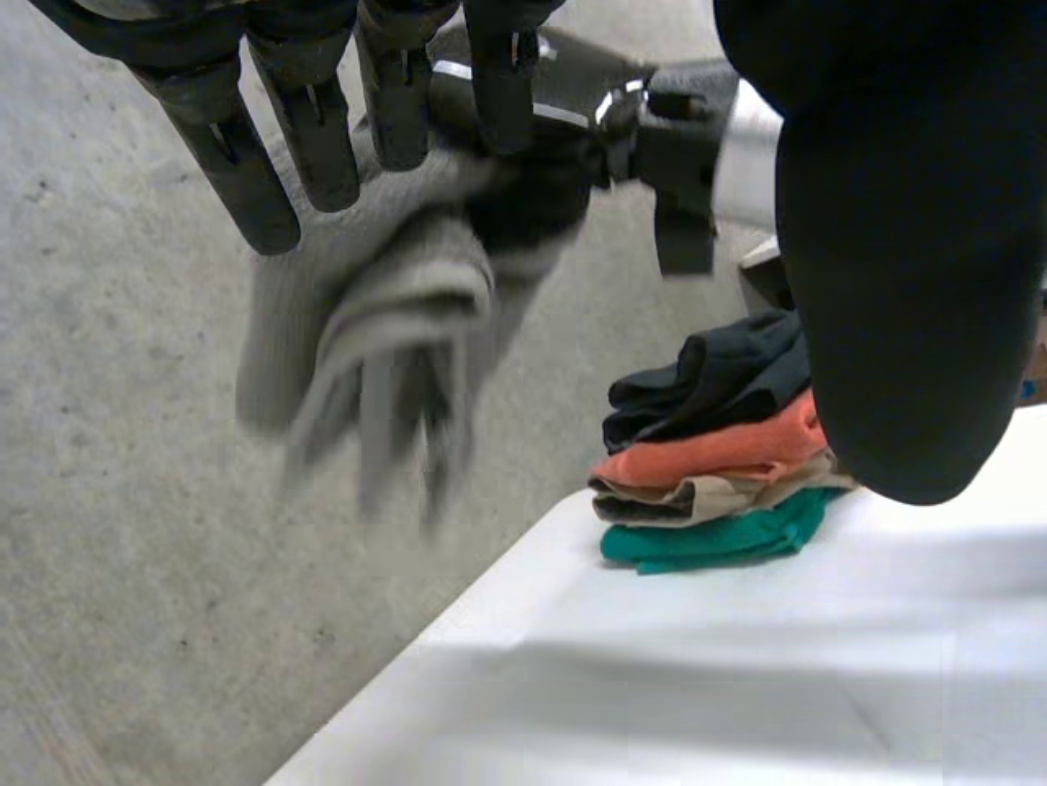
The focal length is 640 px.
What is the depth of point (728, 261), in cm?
165.4
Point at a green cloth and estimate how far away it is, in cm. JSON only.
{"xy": [761, 533], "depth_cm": 53.8}
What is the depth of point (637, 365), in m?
1.227
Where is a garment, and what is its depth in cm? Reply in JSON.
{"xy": [704, 498], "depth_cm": 54.3}
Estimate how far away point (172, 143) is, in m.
0.666
